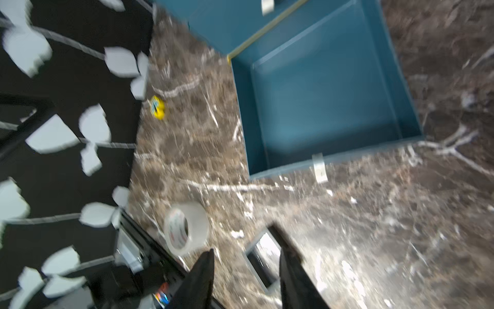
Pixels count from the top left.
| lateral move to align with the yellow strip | Right 2.3 centimeters |
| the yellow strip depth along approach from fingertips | 22.4 centimeters |
